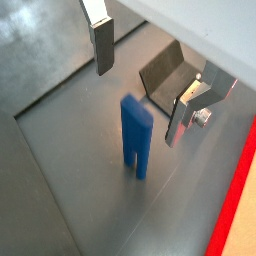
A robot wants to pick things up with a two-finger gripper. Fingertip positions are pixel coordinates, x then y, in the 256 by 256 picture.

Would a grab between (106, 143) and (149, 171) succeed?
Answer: No

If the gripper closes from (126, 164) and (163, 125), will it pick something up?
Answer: Yes

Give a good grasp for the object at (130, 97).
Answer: [[118, 116], [150, 157]]

